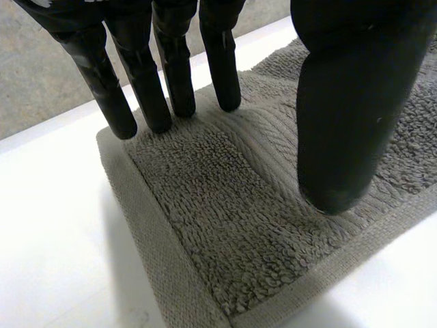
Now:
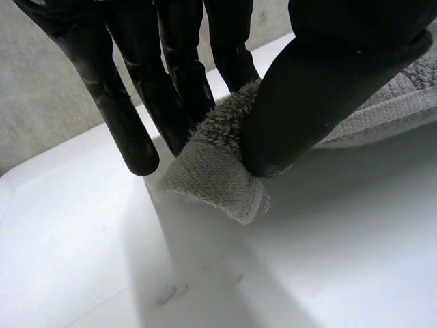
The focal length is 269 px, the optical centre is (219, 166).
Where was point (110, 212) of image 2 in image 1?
[58, 209]
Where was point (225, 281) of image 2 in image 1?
out of view
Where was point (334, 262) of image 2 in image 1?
out of view
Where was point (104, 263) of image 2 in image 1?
[15, 296]
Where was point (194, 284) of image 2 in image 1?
out of view
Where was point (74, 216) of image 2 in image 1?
[9, 211]
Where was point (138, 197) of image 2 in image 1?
[102, 188]
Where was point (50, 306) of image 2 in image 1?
out of view
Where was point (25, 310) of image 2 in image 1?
out of view
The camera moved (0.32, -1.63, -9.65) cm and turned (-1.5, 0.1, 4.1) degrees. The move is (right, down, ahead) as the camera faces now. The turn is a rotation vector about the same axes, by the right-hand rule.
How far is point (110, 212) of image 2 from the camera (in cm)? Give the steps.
Match in image 1: (58, 209)
Lens distortion: small
Corrected for the turn = (58, 209) rotated by (1.5, -0.1, -4.1) degrees = (61, 213)
Parallax in x = 61 − 110 = -49 px
Pixels from centre = 61 − 219 = -158 px
Depth = (focal length × move right − pixels from centre × move ahead) / parallax = (269 × 0.32 − (-158) × (-9.65)) / (-49) = (86.08 − 1524.7) / (-49) = -1438.62 / (-49) = 29.4 cm
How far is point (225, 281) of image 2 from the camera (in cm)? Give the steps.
Match in image 1: out of view, so can't triangulate
Estimated depth ≈ 17.3 cm
